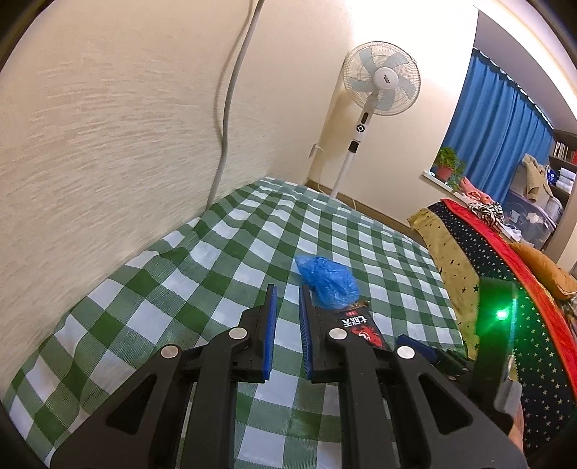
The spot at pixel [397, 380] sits 2.3 inches from the camera.
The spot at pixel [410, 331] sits 10.0 inches from the camera.
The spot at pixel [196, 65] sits 6.3 inches from the camera.
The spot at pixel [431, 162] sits 49.9 inches from the camera.
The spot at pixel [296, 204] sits 18.4 inches from the camera.
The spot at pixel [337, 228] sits 17.6 inches from the camera.
